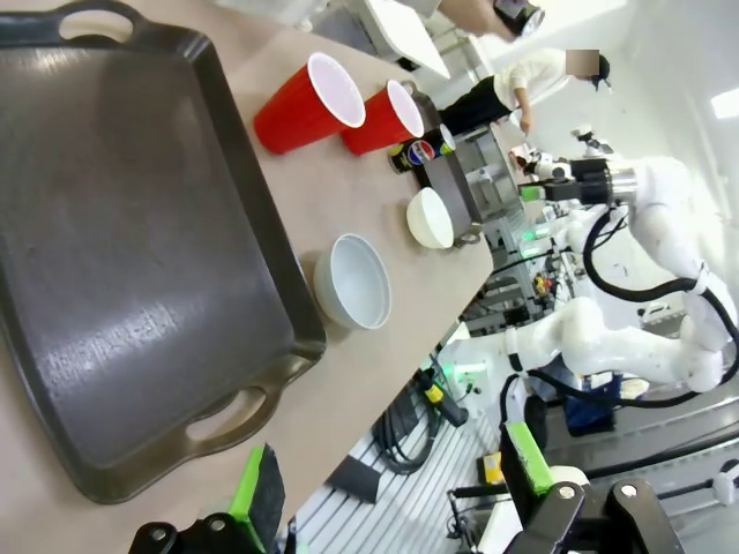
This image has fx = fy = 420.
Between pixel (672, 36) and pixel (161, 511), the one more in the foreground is pixel (161, 511).
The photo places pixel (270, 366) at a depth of 1.3 ft.
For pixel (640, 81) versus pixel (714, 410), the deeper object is pixel (640, 81).
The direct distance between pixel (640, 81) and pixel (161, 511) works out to 17.1 ft.
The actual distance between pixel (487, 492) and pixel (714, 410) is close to 11.7 ft.
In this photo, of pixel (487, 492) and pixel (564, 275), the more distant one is pixel (564, 275).
